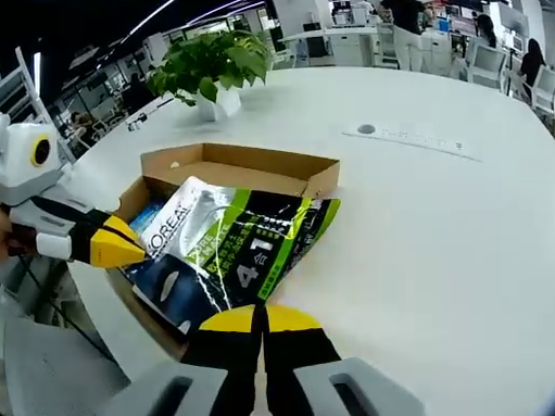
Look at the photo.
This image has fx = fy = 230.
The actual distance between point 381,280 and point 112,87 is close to 708 centimetres.
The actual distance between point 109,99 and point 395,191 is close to 646 centimetres.
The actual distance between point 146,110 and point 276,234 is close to 161 centimetres.
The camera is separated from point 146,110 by 130 centimetres.
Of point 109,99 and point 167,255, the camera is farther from point 109,99.
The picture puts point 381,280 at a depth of 23 centimetres.
